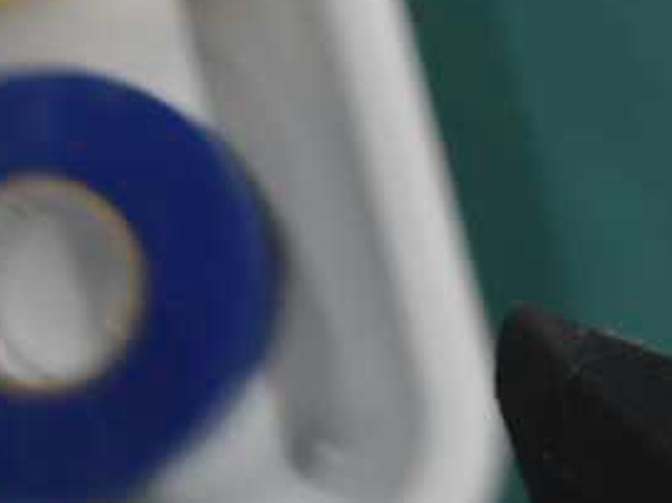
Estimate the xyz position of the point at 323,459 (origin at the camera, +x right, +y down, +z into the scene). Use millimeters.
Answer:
(-2, 35, 262)

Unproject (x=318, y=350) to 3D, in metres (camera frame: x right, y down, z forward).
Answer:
(-0.003, 0.017, 0.265)

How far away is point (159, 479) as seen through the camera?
26.8cm

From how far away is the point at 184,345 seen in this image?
9.89 inches

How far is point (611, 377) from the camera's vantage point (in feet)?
0.448

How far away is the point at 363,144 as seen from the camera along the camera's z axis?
0.228 meters

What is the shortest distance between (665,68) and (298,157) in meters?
0.061

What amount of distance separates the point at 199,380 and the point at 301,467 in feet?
0.086

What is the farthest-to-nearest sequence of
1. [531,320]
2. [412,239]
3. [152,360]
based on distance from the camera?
[152,360]
[412,239]
[531,320]

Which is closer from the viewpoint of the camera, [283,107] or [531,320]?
[531,320]

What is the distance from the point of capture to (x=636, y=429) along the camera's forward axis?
0.122 metres

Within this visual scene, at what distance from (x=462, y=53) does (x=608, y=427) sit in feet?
0.481

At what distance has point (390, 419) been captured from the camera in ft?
0.803

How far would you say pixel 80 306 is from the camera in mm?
274

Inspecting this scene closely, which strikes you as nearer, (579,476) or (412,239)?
(579,476)

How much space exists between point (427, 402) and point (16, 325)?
0.087 metres

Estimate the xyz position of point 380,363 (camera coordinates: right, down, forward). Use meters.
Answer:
(0.007, 0.017, 0.248)

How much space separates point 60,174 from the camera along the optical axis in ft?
0.846

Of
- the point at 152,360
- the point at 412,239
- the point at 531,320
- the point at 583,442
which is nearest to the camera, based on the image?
the point at 583,442

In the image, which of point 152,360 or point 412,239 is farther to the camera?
point 152,360

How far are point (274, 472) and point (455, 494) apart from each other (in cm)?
5.2

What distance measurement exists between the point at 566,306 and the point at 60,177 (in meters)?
0.085

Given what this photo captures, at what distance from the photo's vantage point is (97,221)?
0.269 metres
